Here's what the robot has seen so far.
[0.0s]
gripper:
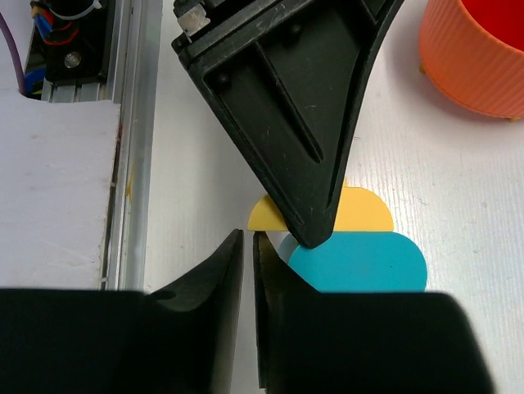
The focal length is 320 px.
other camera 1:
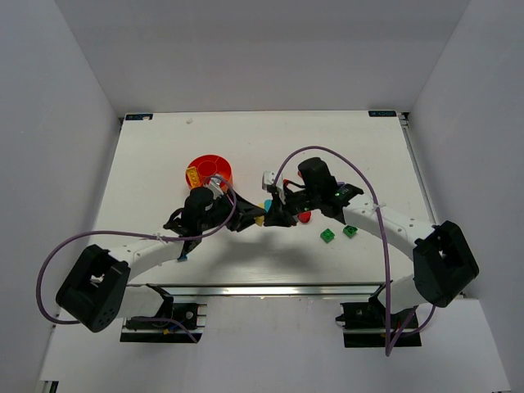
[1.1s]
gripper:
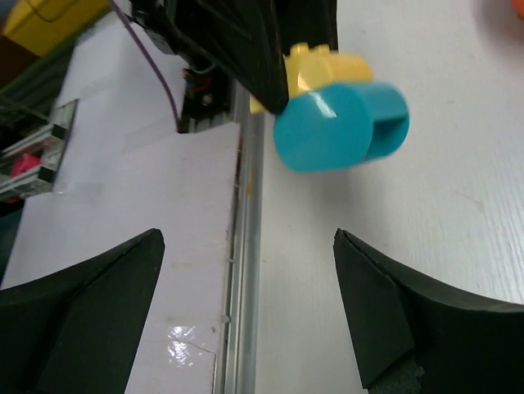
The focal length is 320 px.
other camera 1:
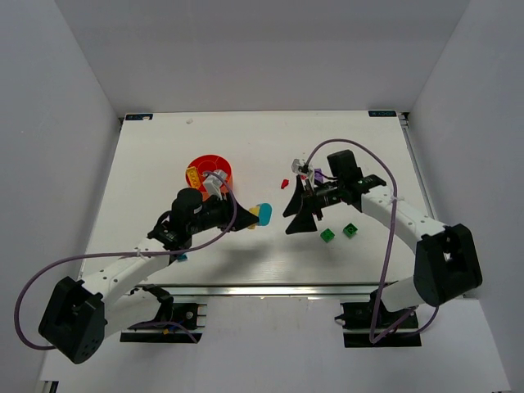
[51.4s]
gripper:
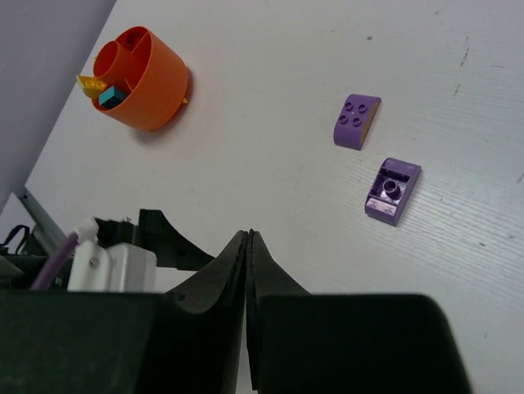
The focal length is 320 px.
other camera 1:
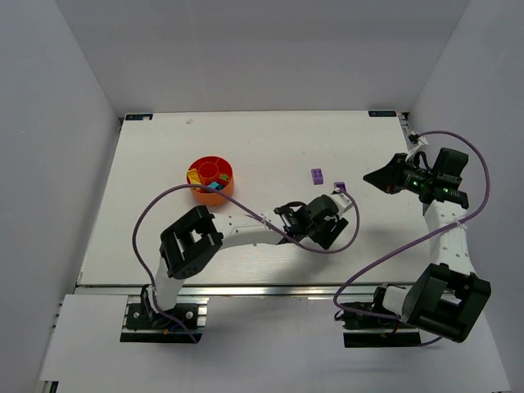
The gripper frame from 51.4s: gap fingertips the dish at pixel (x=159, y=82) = 415mm
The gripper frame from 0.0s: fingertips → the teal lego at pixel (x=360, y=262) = 55mm
